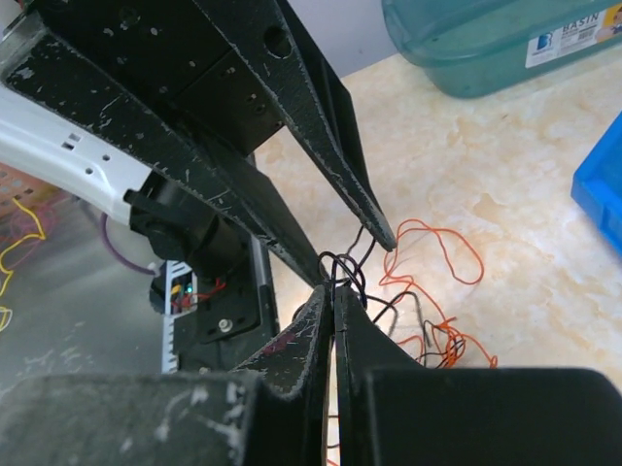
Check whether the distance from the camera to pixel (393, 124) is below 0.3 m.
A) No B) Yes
A
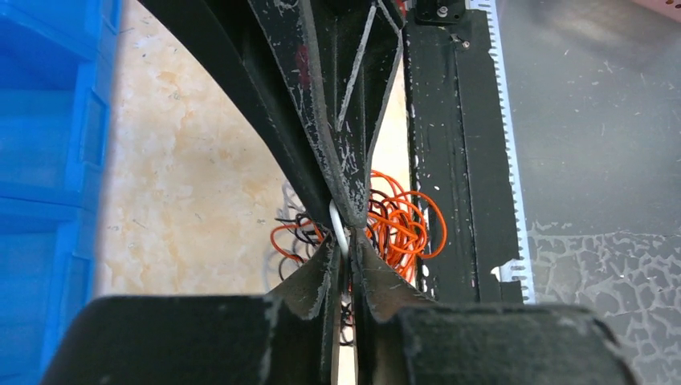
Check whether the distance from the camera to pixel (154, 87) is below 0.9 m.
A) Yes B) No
A
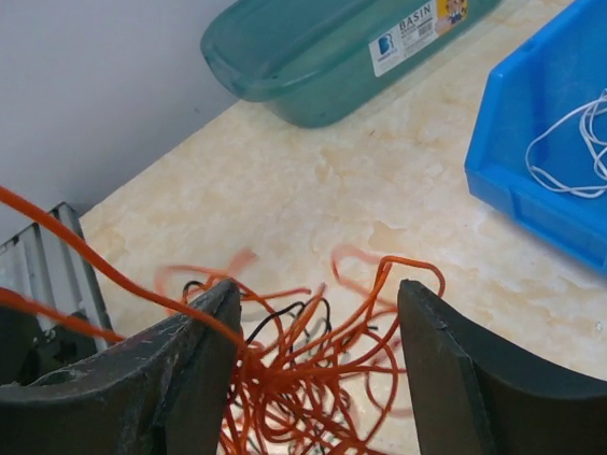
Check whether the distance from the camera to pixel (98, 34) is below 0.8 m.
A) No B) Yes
B
